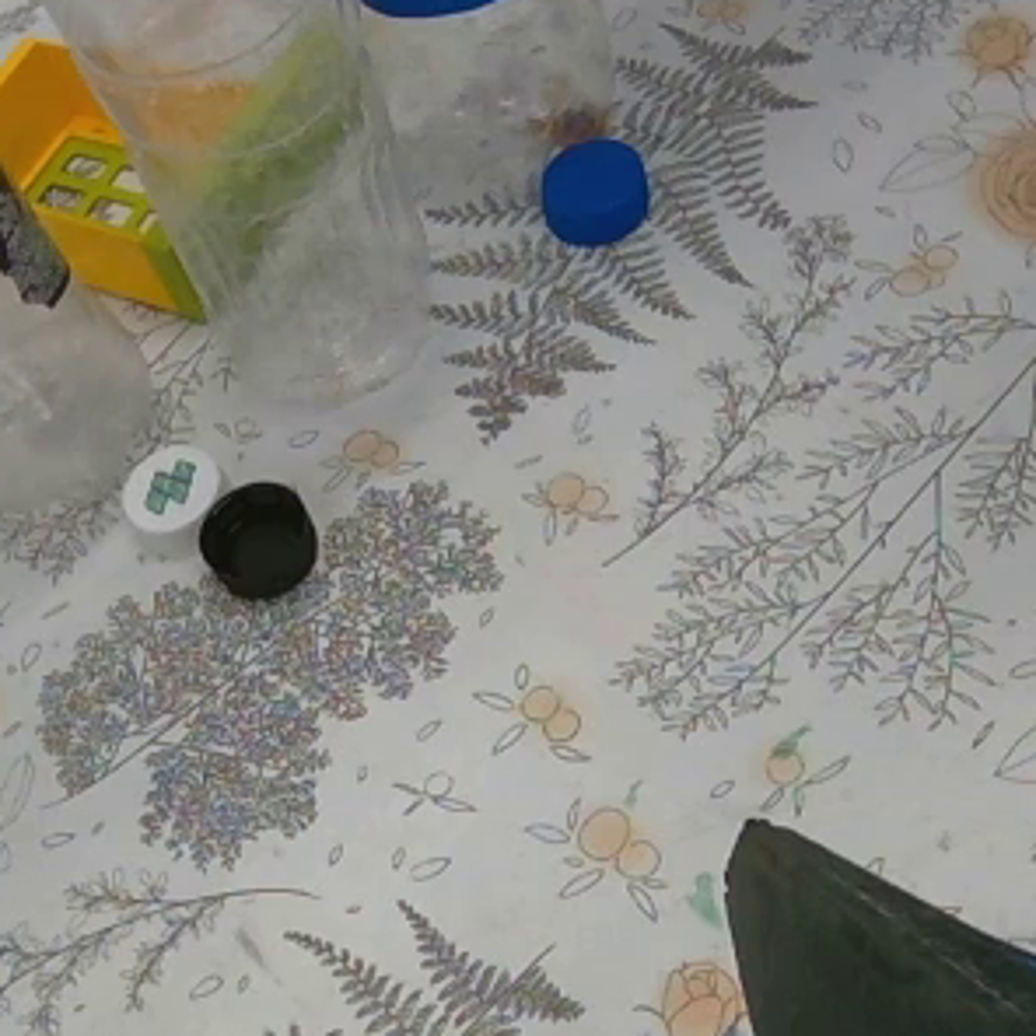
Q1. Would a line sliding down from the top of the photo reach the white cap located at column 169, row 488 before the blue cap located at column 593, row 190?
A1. no

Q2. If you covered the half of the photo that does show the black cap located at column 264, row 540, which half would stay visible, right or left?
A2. right

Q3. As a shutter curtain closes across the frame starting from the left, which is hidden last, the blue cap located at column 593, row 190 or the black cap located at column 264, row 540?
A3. the blue cap

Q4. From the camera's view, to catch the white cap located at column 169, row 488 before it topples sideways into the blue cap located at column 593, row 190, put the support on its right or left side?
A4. right

